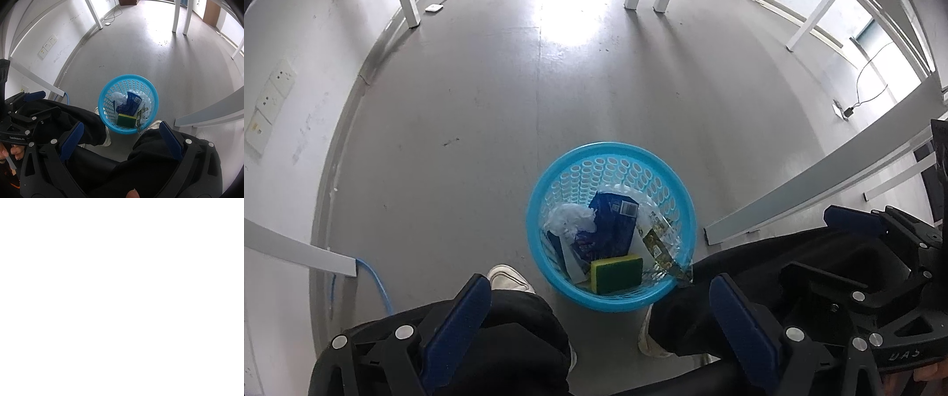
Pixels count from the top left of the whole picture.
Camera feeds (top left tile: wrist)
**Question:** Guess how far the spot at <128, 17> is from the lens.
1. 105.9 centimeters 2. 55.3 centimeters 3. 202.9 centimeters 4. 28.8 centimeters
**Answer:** 1.

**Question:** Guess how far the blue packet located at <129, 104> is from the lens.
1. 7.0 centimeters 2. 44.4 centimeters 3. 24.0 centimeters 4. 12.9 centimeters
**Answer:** 2.

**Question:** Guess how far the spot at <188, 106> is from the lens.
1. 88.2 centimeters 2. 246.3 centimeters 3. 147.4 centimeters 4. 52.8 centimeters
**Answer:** 4.

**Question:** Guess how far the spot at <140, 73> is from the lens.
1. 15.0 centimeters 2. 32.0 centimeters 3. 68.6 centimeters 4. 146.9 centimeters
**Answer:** 3.

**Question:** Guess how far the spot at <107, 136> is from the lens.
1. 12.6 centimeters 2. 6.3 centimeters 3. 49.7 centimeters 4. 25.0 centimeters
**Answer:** 3.

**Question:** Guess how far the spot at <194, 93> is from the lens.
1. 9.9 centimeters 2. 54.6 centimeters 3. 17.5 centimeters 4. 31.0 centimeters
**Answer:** 2.

